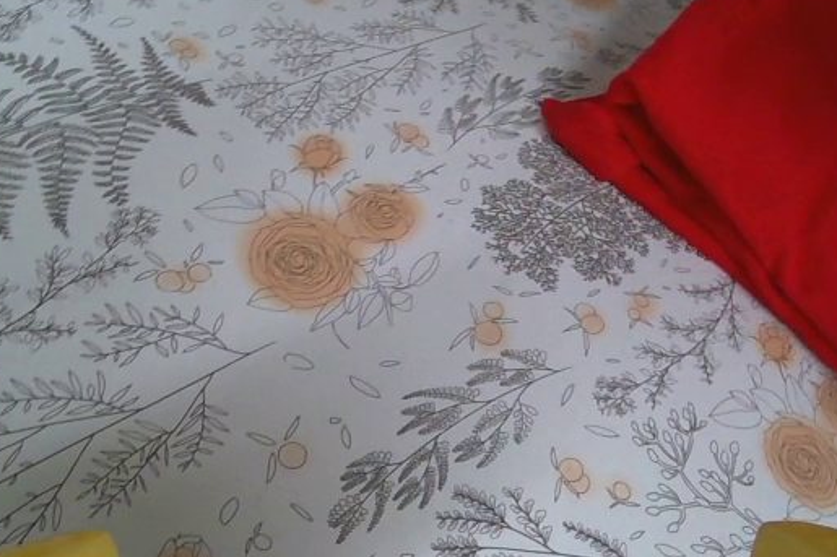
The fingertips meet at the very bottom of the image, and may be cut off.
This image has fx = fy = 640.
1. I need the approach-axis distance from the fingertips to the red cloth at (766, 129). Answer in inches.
Estimated 9.0 in.
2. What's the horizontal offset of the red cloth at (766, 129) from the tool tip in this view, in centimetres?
Around 15.4 cm right.
